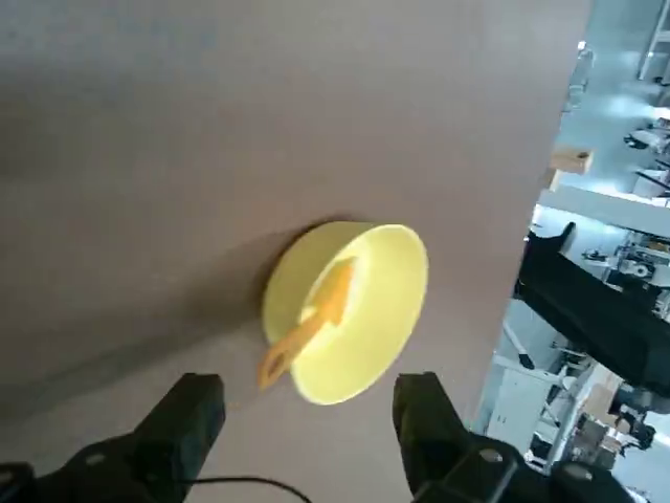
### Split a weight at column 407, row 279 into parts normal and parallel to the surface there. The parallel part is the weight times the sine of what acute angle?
69°

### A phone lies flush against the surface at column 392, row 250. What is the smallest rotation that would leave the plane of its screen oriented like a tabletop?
73°

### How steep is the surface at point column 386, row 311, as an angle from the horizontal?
69°

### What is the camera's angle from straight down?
50°

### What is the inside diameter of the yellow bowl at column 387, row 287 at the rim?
0.112 meters

